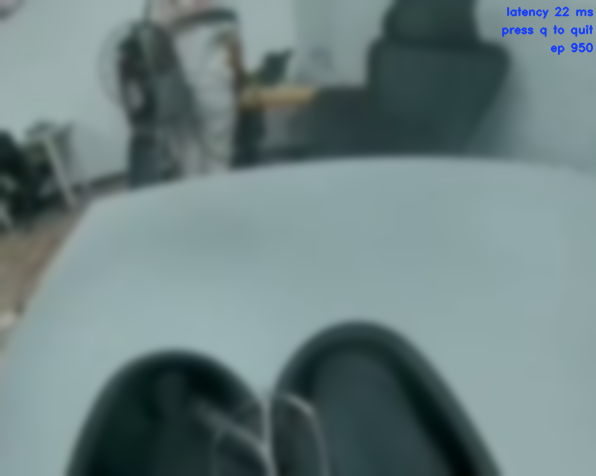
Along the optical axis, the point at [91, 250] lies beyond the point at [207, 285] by 2.4 inches.
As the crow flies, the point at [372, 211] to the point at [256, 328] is 7.8 inches.
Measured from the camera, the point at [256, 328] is 7.1 inches away.
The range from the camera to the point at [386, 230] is 11.5 inches.
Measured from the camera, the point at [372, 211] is 12.9 inches away.
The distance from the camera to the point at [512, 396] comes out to 5.2 inches.
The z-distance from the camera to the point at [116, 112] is 104.7 inches.
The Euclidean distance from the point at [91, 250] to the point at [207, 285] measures 6.1 inches.
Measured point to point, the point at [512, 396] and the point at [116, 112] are 130.5 inches apart.
